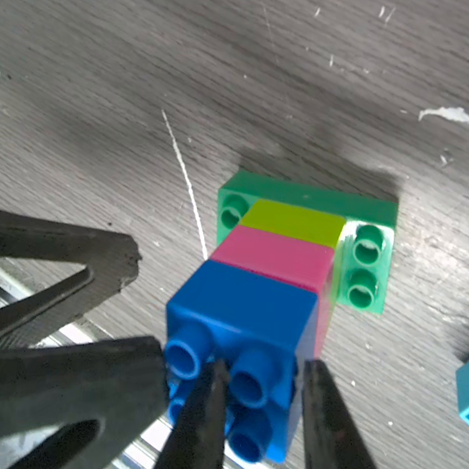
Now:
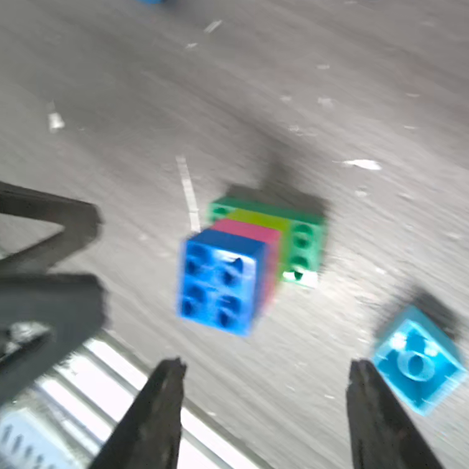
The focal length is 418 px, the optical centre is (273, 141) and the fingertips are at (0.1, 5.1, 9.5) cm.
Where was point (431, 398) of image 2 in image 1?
out of view
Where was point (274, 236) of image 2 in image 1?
[328, 262]
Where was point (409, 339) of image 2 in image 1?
out of view
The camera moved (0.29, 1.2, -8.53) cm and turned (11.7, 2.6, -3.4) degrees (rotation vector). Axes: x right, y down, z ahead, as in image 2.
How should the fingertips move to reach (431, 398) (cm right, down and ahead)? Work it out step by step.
Match in image 1: out of view, so can't triangulate
Depth by eye ≈ 19.8 cm
Right of the camera ≈ 7.5 cm
Down from the camera ≈ 11.4 cm
Offset = (right, down, depth) - fingertips = (7.5, 11.4, 19.8) - (0.1, 5.1, 9.5) = (7.4, 6.3, 10.3) cm
Would the fingertips close on that exact spot? no
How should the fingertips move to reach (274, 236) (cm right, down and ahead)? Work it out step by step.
Match in image 1: (328, 262)
Lens distortion: small
Corrected for the turn = (328, 262) rotated by (-11.7, -2.6, 3.4) degrees = (302, 364)
Shift in y = 364 - 236 = 128 px
Pixels from centre = 364 - 141 = 223 px
Depth = (focal length × move down - pixels from centre × move ahead) / shift = (418 × 1.2 - 223 × (-8.53)) / 128 = (501.6 - (-1902.19)) / 128 = 2403.79 / 128 = 18.8 cm
Right of the camera ≈ 0.1 cm
Down from the camera ≈ 4.0 cm
Offset = (right, down, depth) - fingertips = (0.1, 4.0, 18.8) - (0.1, 5.1, 9.5) = (0.0, -1.1, 9.3) cm
Would the fingertips close on that exact spot? no
